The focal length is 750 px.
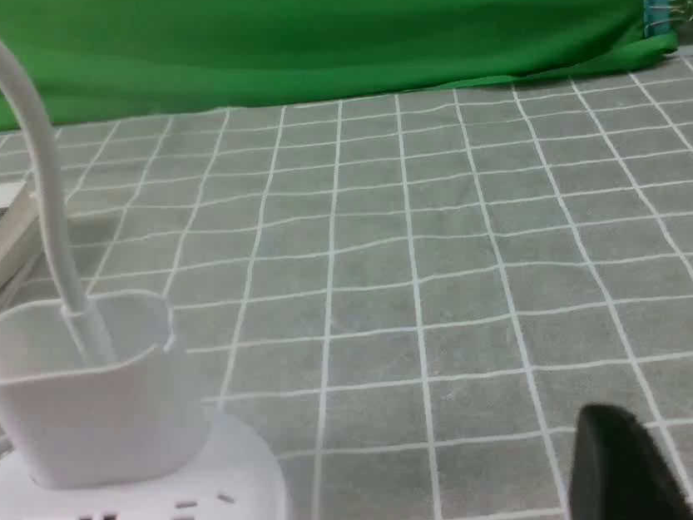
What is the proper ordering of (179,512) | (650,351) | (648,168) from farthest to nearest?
(648,168) > (650,351) > (179,512)

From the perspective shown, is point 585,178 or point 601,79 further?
point 601,79

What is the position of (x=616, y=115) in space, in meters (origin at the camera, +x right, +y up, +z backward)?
(0.194, 0.104, -0.530)

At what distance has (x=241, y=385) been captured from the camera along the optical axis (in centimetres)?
35.9

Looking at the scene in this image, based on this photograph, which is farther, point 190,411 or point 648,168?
point 648,168

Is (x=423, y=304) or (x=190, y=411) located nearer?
(x=190, y=411)

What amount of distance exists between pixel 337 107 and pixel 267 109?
5.9cm

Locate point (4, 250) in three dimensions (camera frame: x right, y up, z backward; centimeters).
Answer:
(-19.1, 0.5, -44.1)

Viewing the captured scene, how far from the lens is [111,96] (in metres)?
0.642

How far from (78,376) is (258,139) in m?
0.345

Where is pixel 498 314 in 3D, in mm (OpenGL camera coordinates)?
(76, -27, -373)

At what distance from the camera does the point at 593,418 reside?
4.12 inches

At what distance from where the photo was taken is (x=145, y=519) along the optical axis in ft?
0.889

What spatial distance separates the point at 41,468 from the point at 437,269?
21.5 centimetres

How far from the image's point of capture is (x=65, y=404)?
267 mm

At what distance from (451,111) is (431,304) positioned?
0.235m

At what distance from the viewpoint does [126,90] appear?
640mm

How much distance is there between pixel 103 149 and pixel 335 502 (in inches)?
15.72

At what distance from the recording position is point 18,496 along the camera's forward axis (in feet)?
0.954

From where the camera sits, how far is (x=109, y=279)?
1.475 feet

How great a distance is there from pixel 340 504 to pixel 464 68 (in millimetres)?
412

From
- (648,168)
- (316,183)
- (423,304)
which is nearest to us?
(423,304)

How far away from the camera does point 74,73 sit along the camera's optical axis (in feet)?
2.106
